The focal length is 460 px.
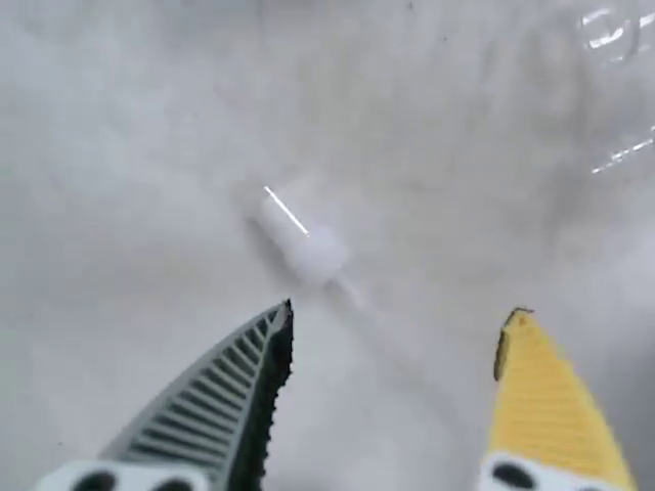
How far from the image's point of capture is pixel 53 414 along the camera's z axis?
203 millimetres

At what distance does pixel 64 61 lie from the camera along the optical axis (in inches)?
7.42

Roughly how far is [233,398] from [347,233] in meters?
0.108

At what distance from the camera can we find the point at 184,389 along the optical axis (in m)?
0.096

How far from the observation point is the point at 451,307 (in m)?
0.195

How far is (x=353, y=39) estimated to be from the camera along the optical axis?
18.4 centimetres

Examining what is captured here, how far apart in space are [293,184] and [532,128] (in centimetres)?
9.9

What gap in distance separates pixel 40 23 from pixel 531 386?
0.219 m

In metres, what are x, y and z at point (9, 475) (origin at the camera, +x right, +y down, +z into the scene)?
(-0.144, 0.103, 0.206)

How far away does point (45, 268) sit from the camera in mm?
197

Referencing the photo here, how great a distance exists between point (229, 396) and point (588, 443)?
0.219ft

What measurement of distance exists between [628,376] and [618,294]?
0.037m

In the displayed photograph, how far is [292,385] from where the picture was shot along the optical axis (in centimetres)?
19.9

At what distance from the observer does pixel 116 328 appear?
0.650 feet

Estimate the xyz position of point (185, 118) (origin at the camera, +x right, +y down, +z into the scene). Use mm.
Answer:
(-58, -53, 189)

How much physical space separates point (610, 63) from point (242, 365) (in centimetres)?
18.3

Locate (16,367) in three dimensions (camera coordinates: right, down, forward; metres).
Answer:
(-0.136, 0.053, 0.202)

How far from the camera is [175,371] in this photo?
0.653 ft
